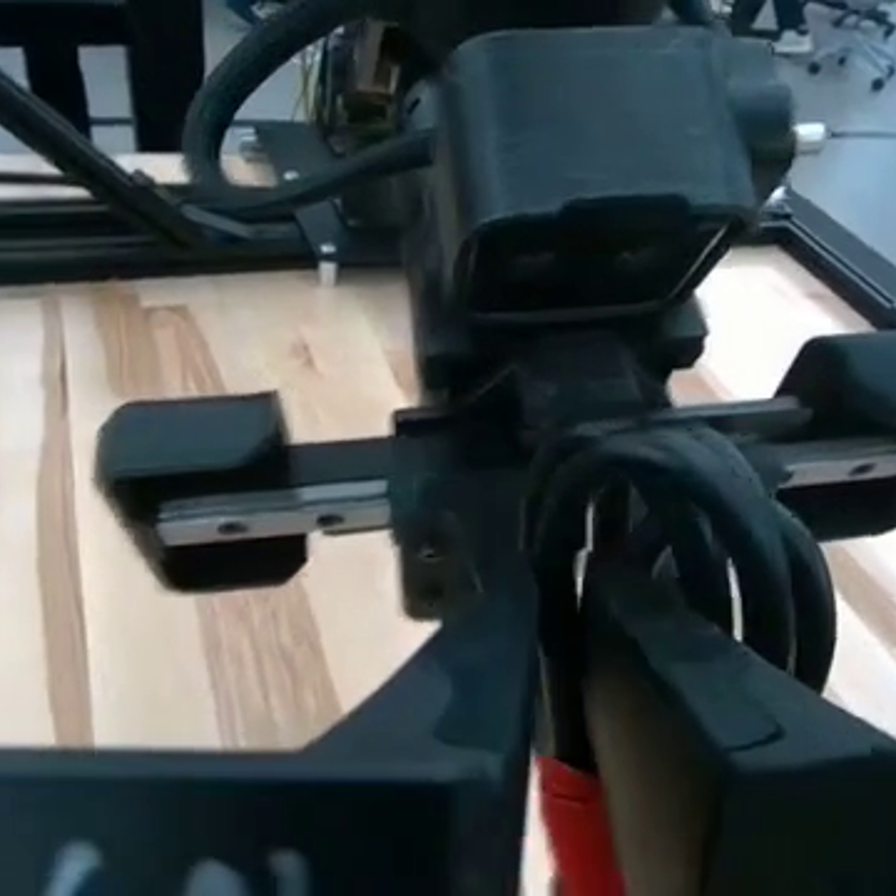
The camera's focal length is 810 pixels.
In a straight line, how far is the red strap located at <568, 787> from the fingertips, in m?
0.025 m
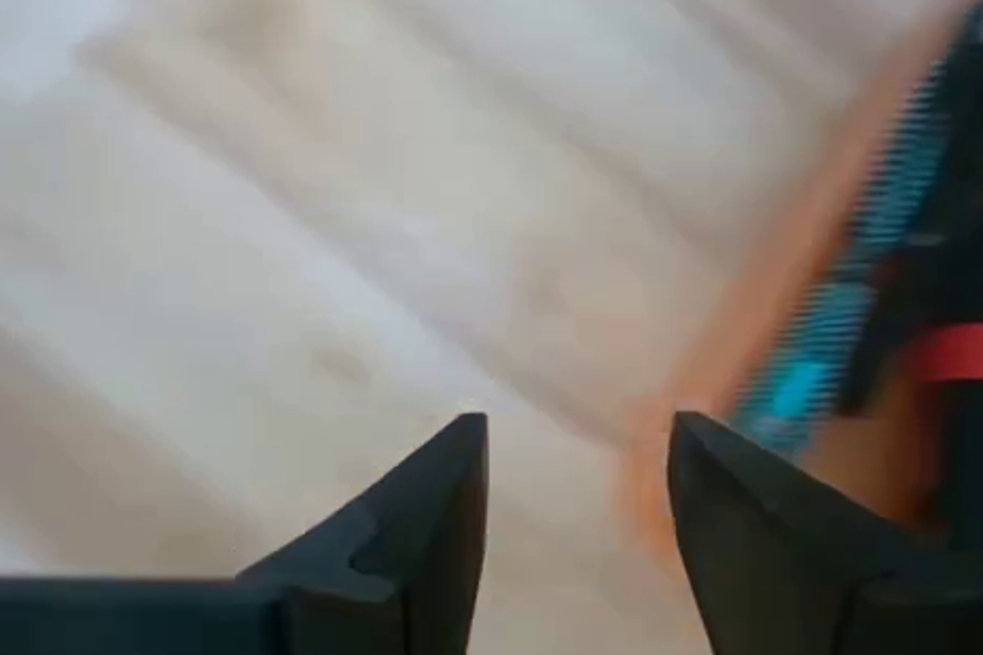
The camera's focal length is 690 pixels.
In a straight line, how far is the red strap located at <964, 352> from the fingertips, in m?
0.129 m
